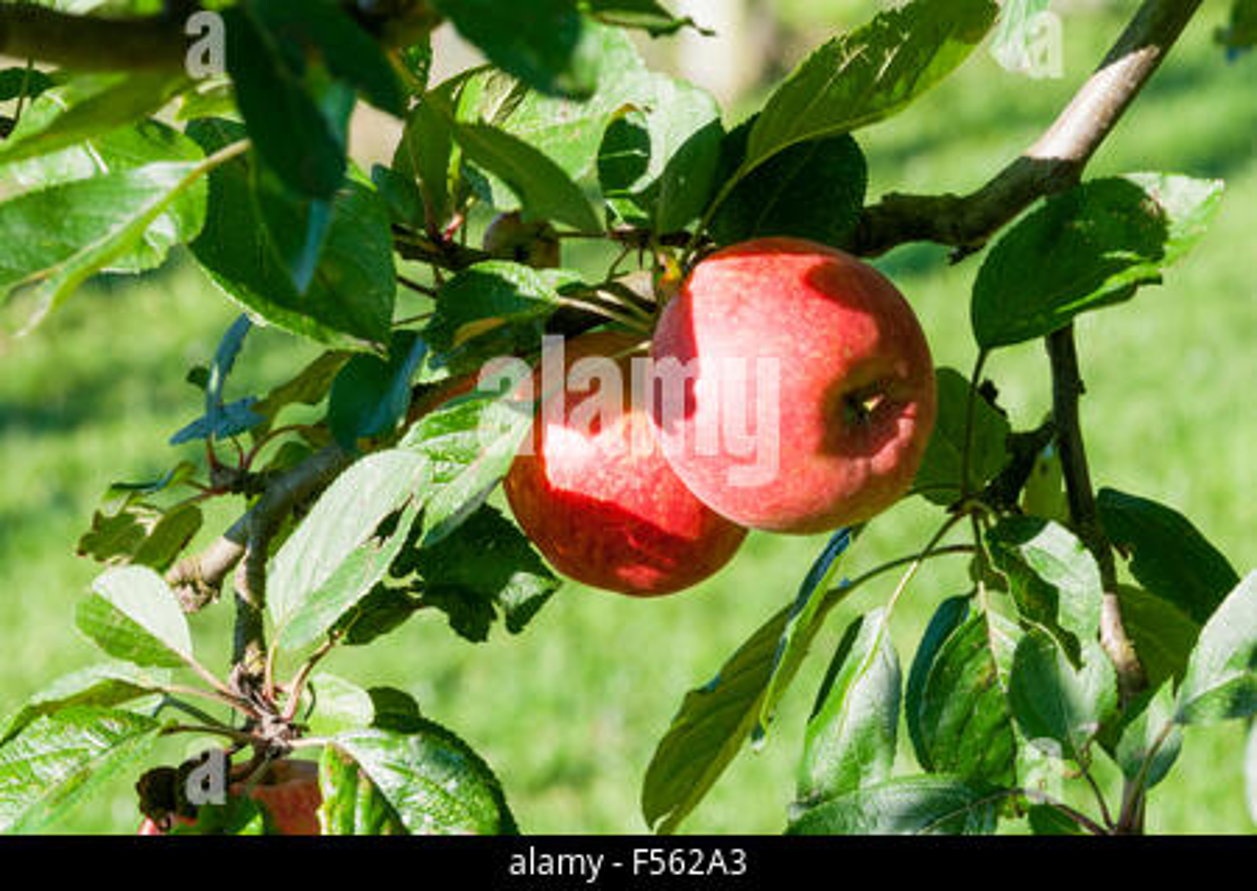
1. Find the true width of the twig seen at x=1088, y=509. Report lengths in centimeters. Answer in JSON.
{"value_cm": 0.6}
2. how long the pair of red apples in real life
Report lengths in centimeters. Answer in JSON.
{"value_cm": 11.0}
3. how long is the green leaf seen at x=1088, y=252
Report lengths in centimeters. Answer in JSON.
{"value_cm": 7.3}
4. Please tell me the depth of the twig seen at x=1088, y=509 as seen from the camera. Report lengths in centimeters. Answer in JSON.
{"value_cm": 74.5}
